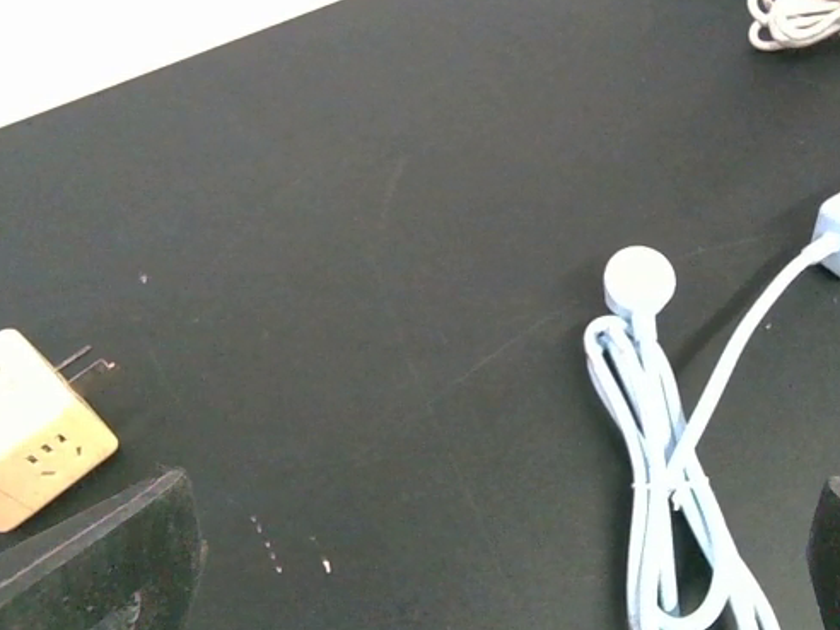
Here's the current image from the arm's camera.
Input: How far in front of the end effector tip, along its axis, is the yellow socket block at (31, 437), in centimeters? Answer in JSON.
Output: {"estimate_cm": 14.3}
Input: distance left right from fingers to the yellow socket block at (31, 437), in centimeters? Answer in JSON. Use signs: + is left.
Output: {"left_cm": 19.5}
